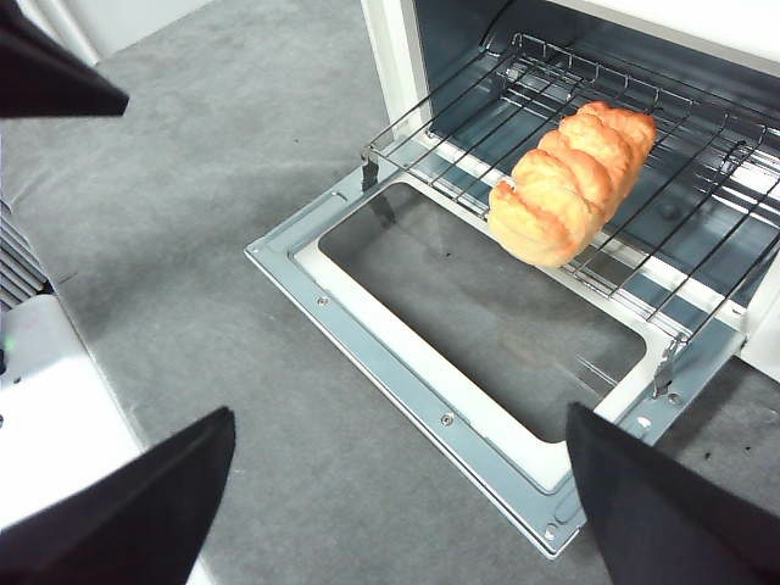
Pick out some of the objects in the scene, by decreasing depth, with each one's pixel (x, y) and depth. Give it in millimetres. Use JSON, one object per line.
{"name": "white toaster oven", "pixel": [486, 352], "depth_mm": 371}
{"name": "braided bread loaf", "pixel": [561, 193], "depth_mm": 282}

